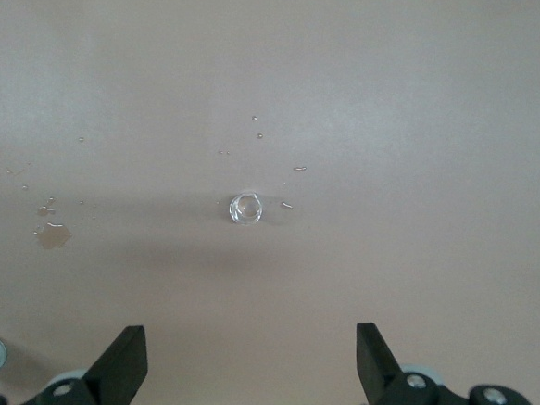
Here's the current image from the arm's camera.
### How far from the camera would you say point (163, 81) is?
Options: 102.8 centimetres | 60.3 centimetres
60.3 centimetres

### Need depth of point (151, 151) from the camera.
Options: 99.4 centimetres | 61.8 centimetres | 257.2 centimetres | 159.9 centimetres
61.8 centimetres

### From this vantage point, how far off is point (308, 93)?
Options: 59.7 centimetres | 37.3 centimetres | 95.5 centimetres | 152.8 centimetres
59.7 centimetres

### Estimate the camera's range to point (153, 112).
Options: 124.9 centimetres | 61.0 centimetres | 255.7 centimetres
61.0 centimetres

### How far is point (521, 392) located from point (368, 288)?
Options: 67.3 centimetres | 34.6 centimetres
34.6 centimetres

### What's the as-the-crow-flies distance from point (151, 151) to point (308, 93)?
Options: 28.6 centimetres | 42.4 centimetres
28.6 centimetres

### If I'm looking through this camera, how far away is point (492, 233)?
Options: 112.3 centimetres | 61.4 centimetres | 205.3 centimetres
61.4 centimetres

